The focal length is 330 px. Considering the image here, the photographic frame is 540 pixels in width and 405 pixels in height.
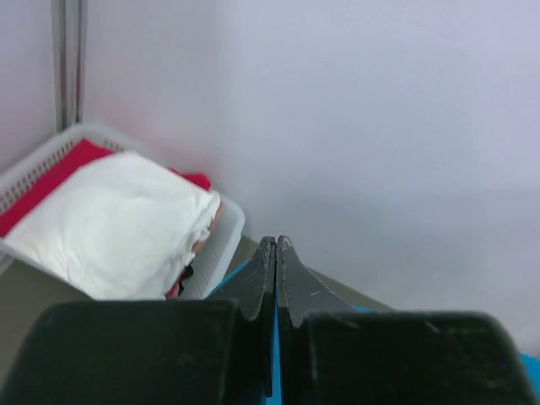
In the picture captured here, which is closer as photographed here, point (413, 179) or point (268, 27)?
point (268, 27)

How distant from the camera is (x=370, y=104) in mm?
449

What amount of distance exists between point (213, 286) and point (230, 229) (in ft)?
0.410

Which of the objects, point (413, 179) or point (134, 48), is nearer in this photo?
point (134, 48)

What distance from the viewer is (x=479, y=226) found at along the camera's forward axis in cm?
56.3

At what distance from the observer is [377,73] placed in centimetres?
41.7

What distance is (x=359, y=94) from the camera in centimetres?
44.3

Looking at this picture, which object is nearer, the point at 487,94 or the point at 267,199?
the point at 487,94

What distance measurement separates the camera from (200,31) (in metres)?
0.430

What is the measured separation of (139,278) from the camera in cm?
45.4

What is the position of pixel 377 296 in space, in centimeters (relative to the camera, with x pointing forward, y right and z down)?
(79.4, 24.9, 22.6)

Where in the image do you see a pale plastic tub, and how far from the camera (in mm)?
(230, 225), 631 mm

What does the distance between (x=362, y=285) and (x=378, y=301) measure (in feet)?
0.246

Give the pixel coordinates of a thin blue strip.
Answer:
(276, 337)

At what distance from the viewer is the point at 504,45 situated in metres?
0.363

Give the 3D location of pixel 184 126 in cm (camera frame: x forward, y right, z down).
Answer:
(55.4, -15.2, -12.8)

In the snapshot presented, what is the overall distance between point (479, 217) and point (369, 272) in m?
0.259

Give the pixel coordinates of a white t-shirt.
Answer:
(118, 219)

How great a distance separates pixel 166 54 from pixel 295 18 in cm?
19.3

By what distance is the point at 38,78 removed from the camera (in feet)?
1.522
